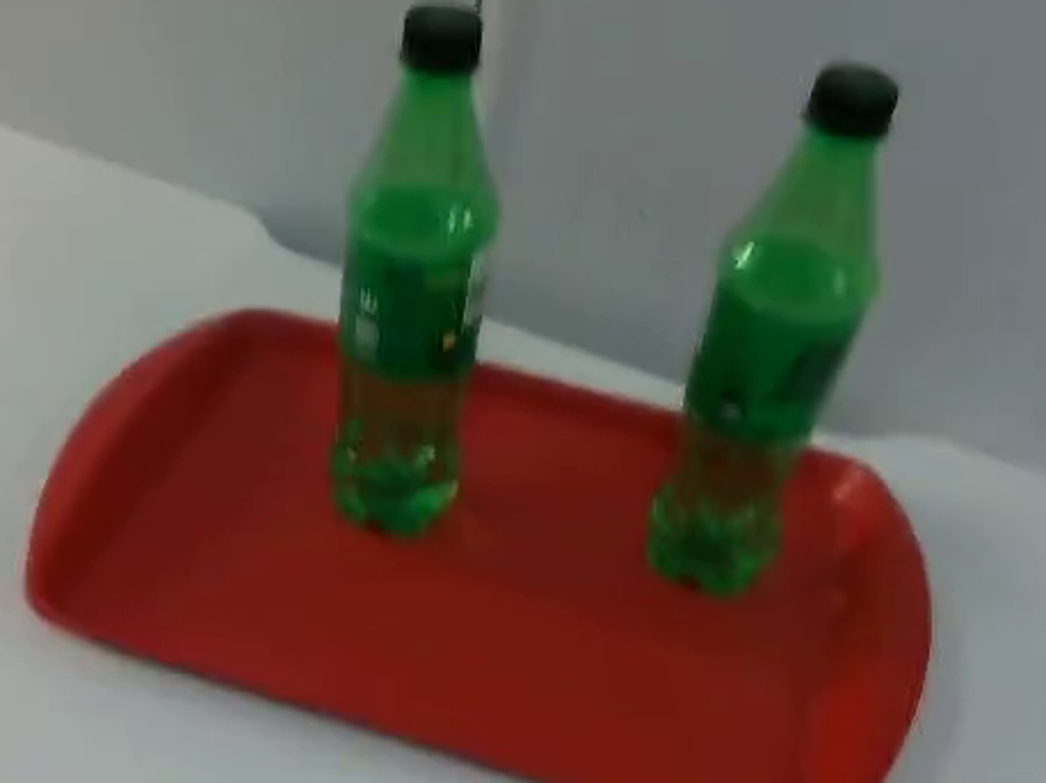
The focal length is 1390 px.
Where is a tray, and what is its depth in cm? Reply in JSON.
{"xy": [515, 642], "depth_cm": 60.5}
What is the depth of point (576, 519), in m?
0.672
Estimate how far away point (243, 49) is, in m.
0.802
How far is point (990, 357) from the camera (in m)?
0.708
